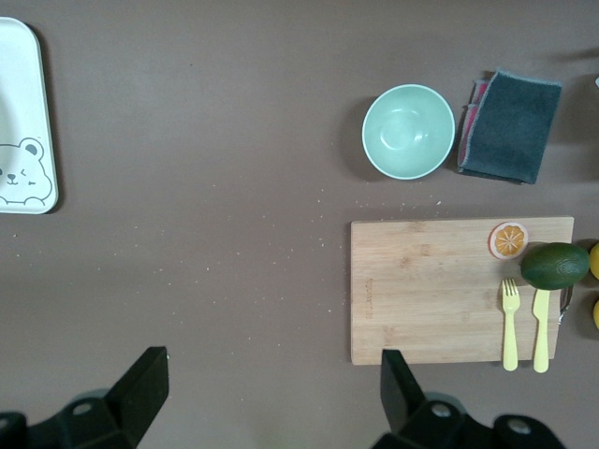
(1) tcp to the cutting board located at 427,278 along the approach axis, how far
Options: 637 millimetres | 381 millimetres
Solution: 381 millimetres
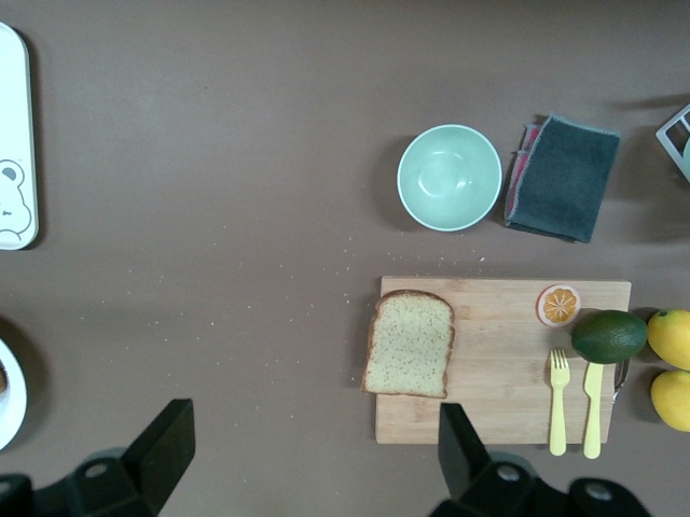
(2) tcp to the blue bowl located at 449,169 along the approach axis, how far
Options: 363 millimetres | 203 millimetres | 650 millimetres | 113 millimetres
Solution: 363 millimetres
